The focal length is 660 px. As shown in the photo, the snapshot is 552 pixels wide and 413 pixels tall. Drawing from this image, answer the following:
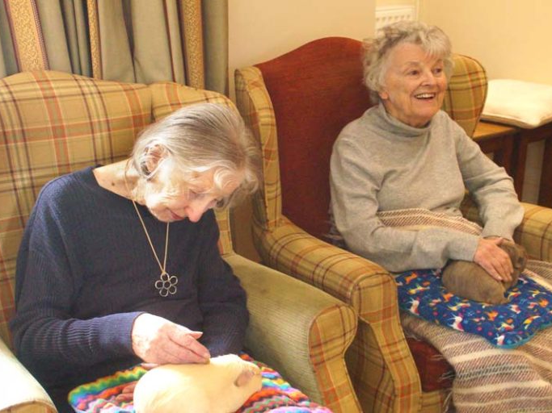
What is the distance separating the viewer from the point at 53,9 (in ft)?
5.41

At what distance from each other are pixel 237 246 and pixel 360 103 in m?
0.63

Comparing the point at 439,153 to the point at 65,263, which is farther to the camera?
the point at 439,153

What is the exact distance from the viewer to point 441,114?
208 centimetres

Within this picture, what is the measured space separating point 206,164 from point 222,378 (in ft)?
1.36

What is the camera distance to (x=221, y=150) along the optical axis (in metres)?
1.32

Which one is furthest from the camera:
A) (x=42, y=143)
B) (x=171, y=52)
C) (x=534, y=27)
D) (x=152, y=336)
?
(x=534, y=27)

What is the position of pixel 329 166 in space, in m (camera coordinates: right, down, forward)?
(0.17, -0.13, 2.07)

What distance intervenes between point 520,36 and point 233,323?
2416 millimetres

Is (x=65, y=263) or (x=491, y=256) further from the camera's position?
(x=491, y=256)

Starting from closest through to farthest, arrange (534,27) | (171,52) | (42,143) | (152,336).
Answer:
1. (152,336)
2. (42,143)
3. (171,52)
4. (534,27)

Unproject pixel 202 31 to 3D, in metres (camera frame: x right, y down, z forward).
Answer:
(-0.21, -0.50, 1.89)

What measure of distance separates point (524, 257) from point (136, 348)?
44.5 inches

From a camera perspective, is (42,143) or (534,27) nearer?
(42,143)

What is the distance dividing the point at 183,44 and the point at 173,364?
3.18 feet

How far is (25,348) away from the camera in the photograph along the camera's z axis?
1.33 meters

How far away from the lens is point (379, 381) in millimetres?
1674

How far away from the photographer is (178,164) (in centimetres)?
131

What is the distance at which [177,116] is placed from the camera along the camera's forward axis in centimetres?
136

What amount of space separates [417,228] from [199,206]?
30.1 inches

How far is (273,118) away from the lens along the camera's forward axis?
1880mm

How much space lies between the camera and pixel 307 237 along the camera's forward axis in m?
1.88

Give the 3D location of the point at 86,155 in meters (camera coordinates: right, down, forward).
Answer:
(-0.46, -0.12, 1.61)
